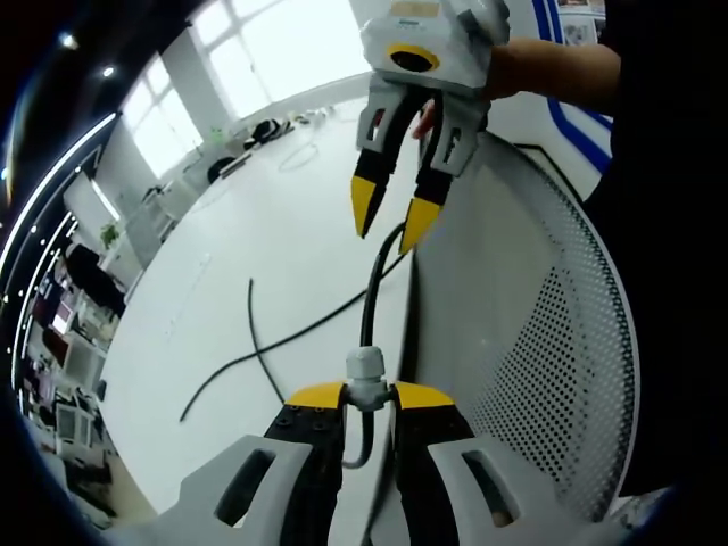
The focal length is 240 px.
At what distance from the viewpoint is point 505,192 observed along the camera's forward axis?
170 mm

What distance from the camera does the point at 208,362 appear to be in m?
0.373

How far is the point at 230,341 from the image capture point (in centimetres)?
38.9

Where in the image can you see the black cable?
(370, 300)

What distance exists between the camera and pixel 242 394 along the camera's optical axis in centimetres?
31.9

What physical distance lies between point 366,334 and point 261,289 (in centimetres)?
38.4

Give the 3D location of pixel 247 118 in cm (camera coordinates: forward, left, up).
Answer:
(197.8, 132.2, 172.3)

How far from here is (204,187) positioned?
1.281 m

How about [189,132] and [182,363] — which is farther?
[189,132]

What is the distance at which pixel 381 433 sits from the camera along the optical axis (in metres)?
0.245

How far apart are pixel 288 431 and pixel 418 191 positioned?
151mm

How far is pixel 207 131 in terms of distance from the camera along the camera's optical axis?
2042mm

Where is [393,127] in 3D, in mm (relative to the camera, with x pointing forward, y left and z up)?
(142, -17, 102)

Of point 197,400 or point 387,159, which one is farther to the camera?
point 197,400

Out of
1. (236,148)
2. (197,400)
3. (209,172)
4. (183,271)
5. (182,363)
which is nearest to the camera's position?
(197,400)

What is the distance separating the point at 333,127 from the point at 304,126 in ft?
1.278

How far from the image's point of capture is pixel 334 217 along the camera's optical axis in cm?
52.7

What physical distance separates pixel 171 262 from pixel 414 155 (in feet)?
3.102
